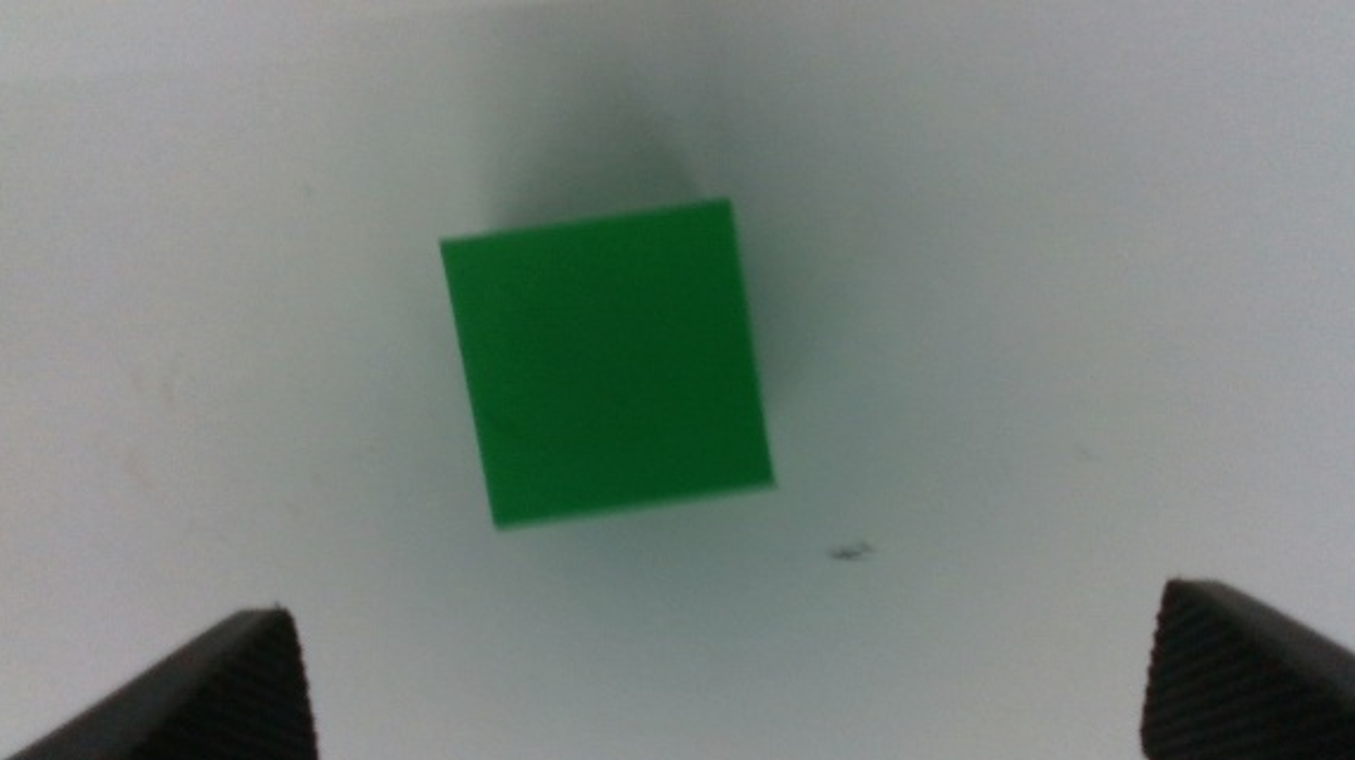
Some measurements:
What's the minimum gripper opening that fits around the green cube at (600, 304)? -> about 1.9 inches
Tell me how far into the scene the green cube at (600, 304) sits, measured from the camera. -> about 6.9 inches
